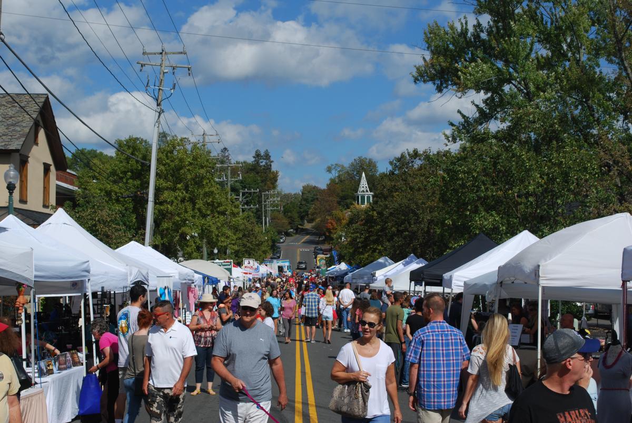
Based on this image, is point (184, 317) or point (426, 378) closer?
point (426, 378)

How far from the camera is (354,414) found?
19.4ft

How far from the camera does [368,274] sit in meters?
33.8

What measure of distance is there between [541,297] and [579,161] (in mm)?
12909

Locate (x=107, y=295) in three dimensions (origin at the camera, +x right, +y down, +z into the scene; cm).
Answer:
(-678, 274, 2203)

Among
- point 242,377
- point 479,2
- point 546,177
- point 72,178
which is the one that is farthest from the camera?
point 72,178

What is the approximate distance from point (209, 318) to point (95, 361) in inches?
86.0

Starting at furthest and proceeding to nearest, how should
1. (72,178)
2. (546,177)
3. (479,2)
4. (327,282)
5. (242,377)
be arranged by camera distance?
(327,282)
(72,178)
(479,2)
(546,177)
(242,377)

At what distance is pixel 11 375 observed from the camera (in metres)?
5.62

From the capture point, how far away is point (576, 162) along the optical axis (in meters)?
21.1

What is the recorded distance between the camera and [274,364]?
6473 mm

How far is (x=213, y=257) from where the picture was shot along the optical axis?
6216 centimetres

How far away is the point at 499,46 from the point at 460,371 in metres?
27.2

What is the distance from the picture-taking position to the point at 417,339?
22.5 feet

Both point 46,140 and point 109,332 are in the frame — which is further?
point 46,140

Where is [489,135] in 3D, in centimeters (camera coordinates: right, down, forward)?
(639, -281, 2492)

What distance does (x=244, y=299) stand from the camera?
246 inches

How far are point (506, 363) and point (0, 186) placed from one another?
2777 centimetres

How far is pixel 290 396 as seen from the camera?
12.0 meters

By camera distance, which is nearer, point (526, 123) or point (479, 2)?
point (526, 123)

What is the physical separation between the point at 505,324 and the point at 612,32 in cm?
2217

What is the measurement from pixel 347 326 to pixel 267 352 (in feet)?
73.6

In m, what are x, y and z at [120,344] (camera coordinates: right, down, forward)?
(-2.58, 1.76, 8.96)
